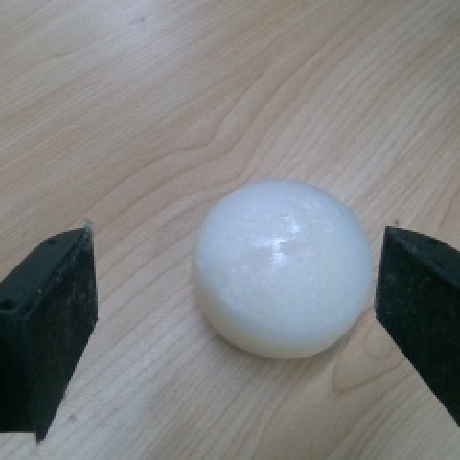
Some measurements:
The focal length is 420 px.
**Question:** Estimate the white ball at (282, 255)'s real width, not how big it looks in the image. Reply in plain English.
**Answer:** Roughly 6.2 cm.

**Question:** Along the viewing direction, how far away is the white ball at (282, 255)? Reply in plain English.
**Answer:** 14.4 cm or so.

